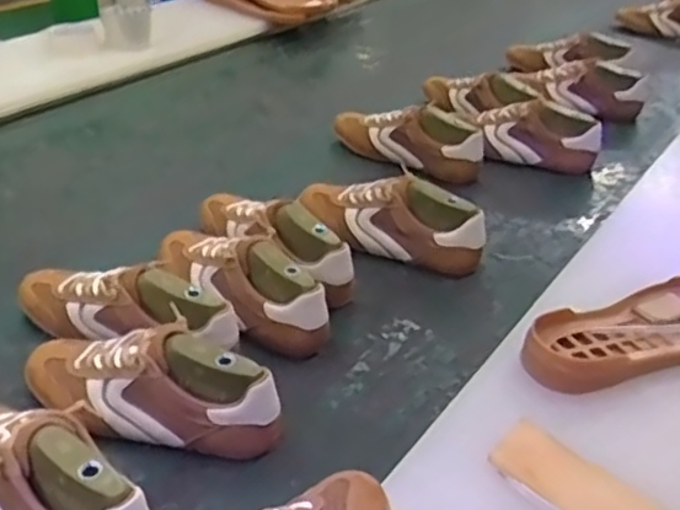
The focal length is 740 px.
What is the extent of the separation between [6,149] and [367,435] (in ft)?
2.565

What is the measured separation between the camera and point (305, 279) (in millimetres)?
713

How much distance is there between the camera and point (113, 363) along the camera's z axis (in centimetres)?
62.9

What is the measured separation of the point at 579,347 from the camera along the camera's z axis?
655 mm

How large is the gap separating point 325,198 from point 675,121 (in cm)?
82.9

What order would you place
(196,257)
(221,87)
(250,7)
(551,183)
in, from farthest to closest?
(250,7) → (221,87) → (551,183) → (196,257)

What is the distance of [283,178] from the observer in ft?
3.564

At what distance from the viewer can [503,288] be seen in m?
0.867

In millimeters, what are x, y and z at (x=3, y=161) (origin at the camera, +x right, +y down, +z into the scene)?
(-489, -135, 1068)

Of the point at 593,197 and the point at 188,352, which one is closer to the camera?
the point at 188,352

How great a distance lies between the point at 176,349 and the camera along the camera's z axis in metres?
0.601

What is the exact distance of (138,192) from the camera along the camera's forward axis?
3.335 feet

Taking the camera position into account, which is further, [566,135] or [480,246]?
[566,135]

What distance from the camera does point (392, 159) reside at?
1.127 meters

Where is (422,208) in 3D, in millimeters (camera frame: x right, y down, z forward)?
(96, -54, 861)

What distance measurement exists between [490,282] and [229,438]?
399 mm

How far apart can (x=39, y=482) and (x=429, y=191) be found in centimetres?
52.4

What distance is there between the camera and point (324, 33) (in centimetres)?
166.4

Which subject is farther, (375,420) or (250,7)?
(250,7)

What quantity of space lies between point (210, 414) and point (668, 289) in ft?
1.520

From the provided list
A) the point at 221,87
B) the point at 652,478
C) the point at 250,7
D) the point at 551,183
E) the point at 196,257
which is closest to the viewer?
the point at 652,478

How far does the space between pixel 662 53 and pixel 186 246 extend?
133.3cm

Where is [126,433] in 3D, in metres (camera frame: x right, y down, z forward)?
(-0.182, 0.152, 0.620)
